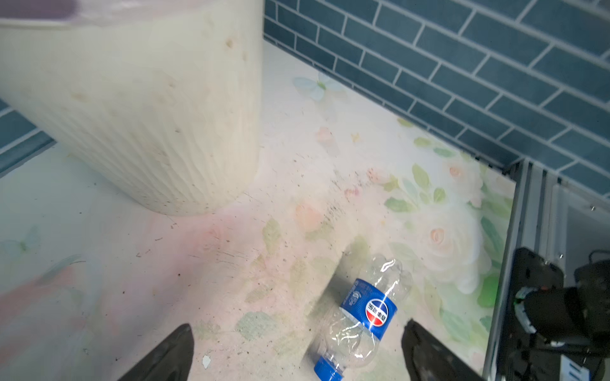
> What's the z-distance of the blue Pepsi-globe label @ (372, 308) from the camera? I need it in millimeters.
244 mm
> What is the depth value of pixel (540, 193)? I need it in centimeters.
43.1 cm
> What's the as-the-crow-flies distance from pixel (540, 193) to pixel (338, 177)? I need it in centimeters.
42.1 cm
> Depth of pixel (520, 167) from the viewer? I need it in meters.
0.463 m
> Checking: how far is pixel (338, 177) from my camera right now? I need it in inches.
15.2 in
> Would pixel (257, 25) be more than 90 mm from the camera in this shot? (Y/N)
Y
